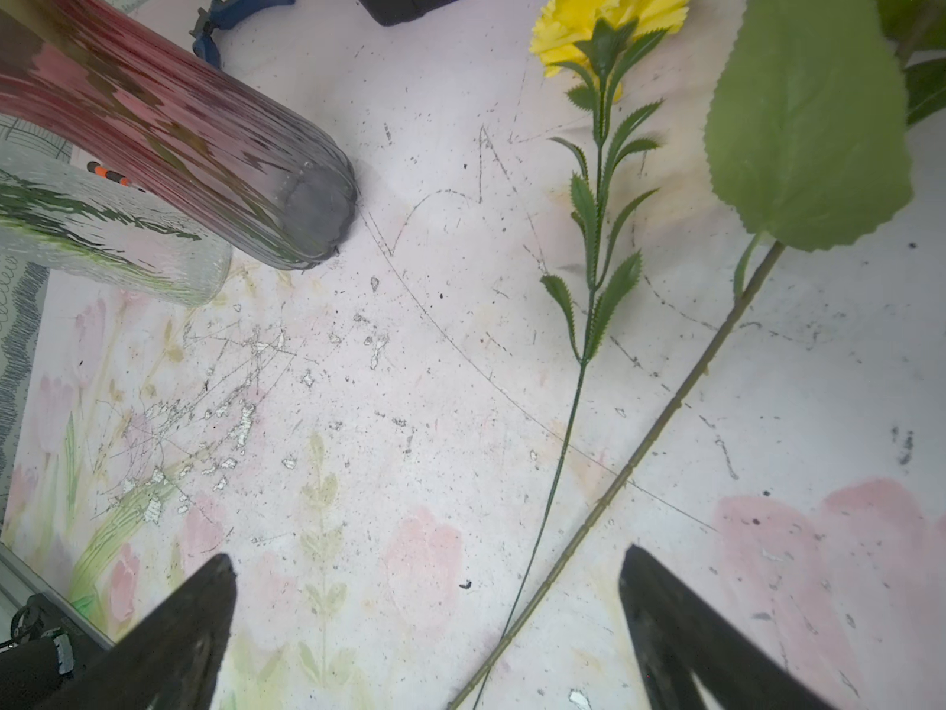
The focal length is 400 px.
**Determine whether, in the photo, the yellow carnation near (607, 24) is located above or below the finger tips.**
above

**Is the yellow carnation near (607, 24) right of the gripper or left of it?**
right

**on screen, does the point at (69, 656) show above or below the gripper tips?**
below

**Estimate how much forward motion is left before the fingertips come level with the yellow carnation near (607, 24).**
~0.17 meters

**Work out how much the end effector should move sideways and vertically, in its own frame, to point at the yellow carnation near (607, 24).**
right by 0.09 meters, up by 0.13 meters

